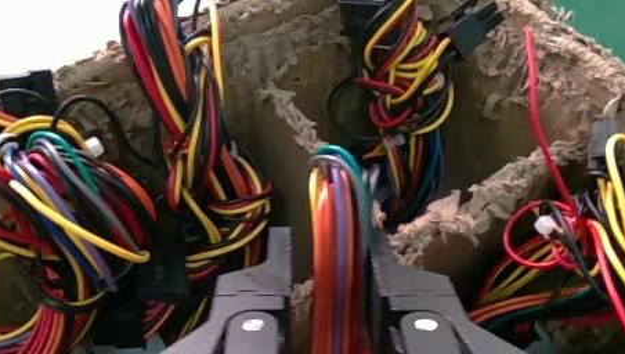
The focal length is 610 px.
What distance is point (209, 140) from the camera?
0.179 meters

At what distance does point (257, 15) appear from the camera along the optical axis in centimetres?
21.7

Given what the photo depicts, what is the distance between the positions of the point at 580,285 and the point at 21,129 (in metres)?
0.180

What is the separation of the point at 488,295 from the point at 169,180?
0.119m

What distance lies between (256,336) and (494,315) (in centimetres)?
13.1

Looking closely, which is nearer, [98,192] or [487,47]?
[98,192]

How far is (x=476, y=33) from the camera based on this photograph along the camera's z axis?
198 millimetres

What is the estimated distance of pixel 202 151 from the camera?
0.592 ft

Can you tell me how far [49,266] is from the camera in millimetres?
185

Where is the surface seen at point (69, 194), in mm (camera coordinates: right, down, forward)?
(-63, 5, 153)

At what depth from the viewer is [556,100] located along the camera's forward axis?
20.9 cm

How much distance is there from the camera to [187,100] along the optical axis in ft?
0.572

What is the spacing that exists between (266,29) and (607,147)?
0.391 feet

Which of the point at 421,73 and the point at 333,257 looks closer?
the point at 333,257

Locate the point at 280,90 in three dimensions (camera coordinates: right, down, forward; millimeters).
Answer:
(-12, -31, 222)

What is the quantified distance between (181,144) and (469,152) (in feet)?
0.429

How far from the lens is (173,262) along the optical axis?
0.650 ft

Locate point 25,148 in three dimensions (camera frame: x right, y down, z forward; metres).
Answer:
(-0.079, -0.008, 0.165)

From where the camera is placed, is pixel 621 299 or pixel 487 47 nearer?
pixel 621 299

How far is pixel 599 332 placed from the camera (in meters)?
0.214

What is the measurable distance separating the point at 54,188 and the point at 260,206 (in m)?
0.075
